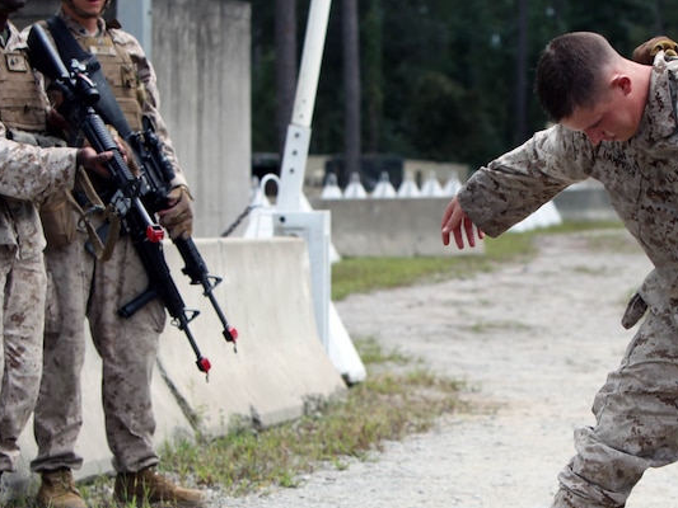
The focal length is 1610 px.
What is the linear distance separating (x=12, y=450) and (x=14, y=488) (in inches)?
17.2

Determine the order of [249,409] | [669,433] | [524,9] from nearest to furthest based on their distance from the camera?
[669,433], [249,409], [524,9]

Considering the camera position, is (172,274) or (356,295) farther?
(356,295)

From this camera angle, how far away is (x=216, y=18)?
1376 centimetres

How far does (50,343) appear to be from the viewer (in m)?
6.11

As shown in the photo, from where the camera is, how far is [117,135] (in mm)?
6187

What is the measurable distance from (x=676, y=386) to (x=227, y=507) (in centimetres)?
270

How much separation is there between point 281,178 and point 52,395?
4.64m

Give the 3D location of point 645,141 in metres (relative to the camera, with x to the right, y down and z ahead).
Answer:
(0.79, -0.29, 4.11)

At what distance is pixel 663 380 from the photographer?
4.29m

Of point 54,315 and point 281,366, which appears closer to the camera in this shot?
point 54,315

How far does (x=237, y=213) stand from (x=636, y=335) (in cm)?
948

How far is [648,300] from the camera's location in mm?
4405

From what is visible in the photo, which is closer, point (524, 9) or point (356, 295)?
point (356, 295)

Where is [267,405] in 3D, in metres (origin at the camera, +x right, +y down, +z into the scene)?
(-0.37, 0.80, 8.48)

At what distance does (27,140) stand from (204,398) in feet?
7.80

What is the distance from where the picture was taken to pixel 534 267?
23968mm

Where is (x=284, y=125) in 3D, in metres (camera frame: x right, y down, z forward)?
(-0.93, -2.21, 27.75)

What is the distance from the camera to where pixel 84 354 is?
21.0 ft

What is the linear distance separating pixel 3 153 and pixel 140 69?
1278 millimetres

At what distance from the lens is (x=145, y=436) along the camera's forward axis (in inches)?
251

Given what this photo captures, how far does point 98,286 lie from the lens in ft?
21.0

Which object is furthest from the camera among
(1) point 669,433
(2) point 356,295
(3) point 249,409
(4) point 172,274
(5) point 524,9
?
(5) point 524,9
